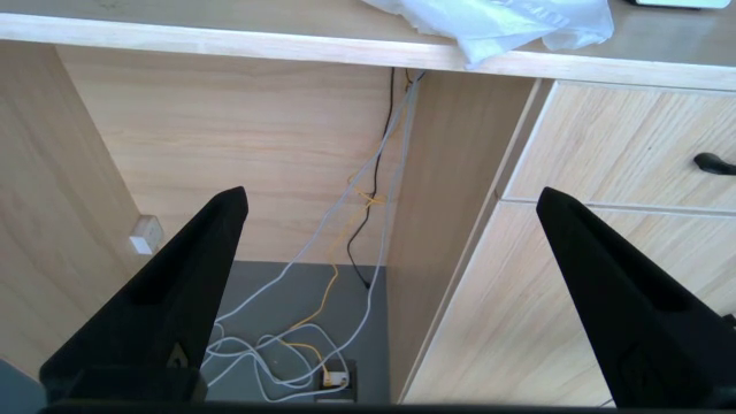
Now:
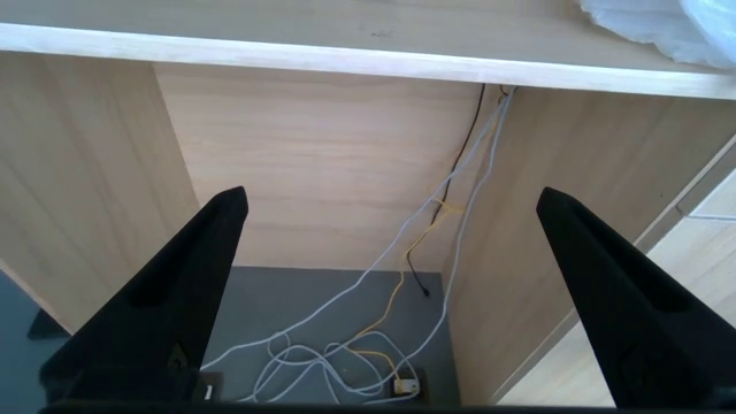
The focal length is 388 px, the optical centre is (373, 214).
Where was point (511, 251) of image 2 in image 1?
[415, 241]
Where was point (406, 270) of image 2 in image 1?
[344, 263]
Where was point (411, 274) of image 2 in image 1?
[351, 267]
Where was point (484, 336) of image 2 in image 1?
[401, 328]
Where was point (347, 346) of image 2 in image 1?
[281, 338]
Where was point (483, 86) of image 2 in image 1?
[393, 74]
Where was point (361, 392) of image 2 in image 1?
[289, 384]
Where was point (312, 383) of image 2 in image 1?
[240, 375]
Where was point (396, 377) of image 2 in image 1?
[324, 369]
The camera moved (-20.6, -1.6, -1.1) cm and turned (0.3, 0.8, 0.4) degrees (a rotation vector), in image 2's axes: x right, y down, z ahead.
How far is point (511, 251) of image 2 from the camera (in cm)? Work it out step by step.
Match in image 1: (415, 241)
Lens distortion: small
With the camera's turn undone = (415, 241) rotated by (-0.3, -0.8, -0.4) degrees = (410, 243)
Parallax in x = 410 - 511 = -101 px
Pixels from centre = 410 - 373 = 37 px
Depth = (focal length × move right - pixels from centre × move ahead) / parallax = (388 × (-20.6) - 37 × (-1.1)) / (-101) = (-7992.8 - (-40.7)) / (-101) = -7952.1 / (-101) = 78.7 cm
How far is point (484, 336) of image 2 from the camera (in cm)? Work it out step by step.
Match in image 1: (401, 328)
Lens distortion: small
With the camera's turn undone = (401, 328) rotated by (-0.3, -0.8, -0.4) degrees = (396, 330)
Parallax in x = 396 - 484 = -88 px
Pixels from centre = 396 - 373 = 23 px
Depth = (focal length × move right - pixels from centre × move ahead) / parallax = (388 × (-20.6) - 23 × (-1.1)) / (-88) = (-7992.8 - (-25.3)) / (-88) = -7967.5 / (-88) = 90.5 cm
